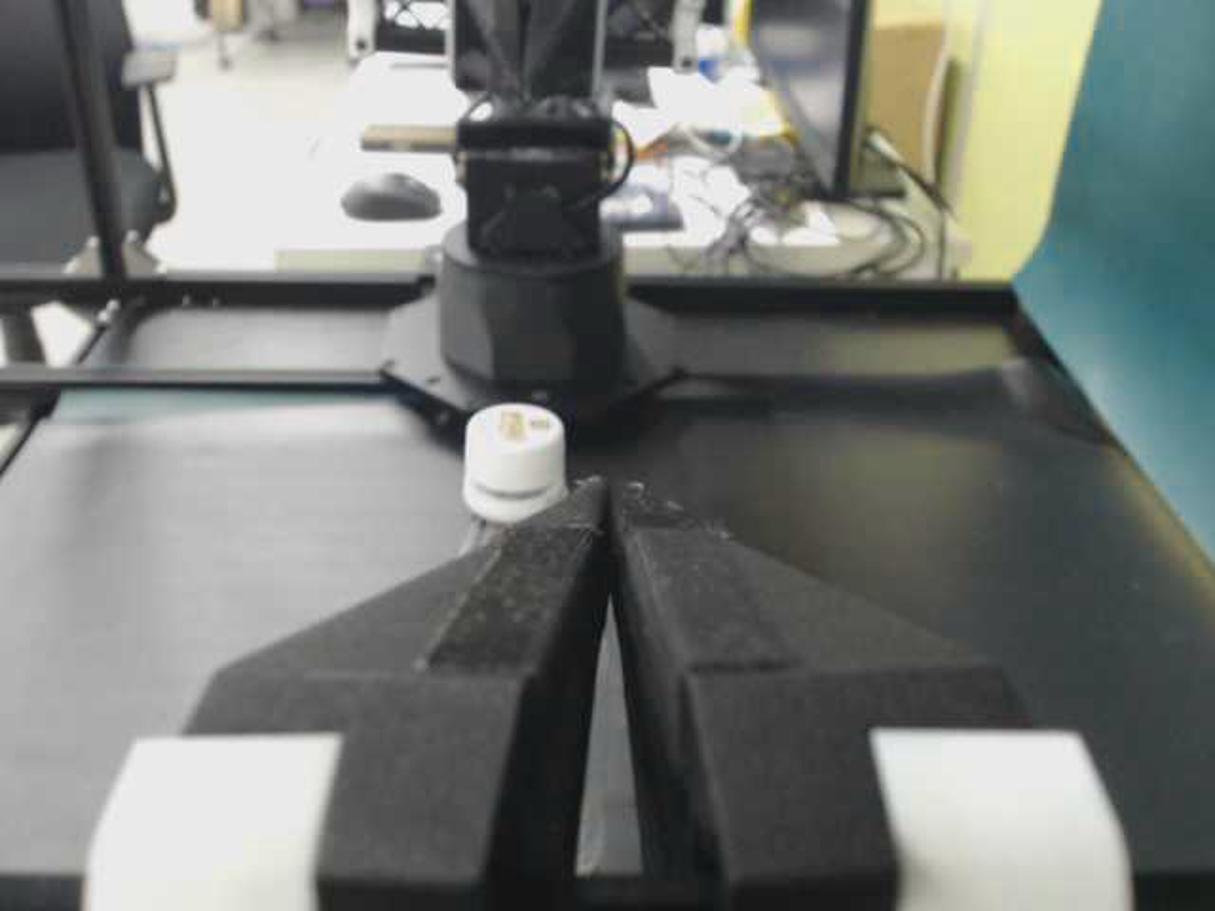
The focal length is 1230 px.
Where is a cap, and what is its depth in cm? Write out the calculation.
Position in the image: (515, 462)
Endpoints: (464, 464), (564, 464)
Span in pixels = 564 − 464 = 100 px
Real span ≈ 3.2 cm
Distance from the camera = focal length × real span / span in pixels = 1230 × 3.2 / 100 = 39.4 cm
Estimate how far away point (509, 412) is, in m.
0.396
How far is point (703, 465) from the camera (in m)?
0.770
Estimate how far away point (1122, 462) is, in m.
0.778
